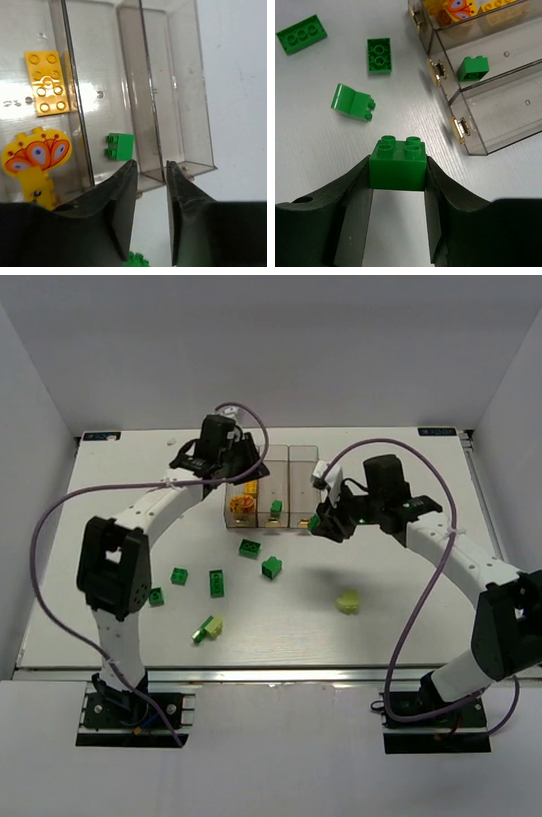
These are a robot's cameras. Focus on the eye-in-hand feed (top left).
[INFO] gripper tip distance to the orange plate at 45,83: 15.7 cm
